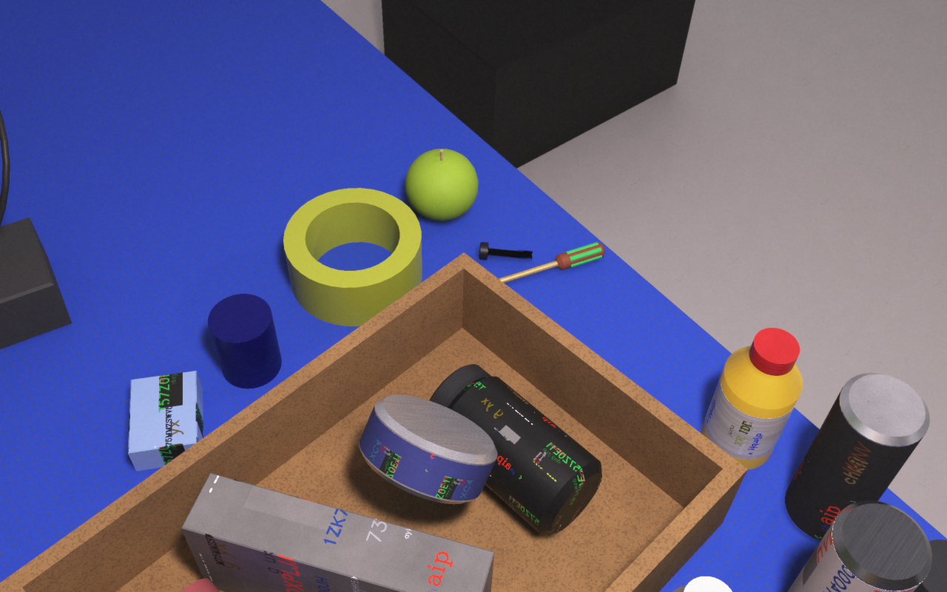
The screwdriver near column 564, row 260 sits 32.3 in from the camera.
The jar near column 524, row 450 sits 25.3 in from the camera.
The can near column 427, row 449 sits 22.9 in from the camera.
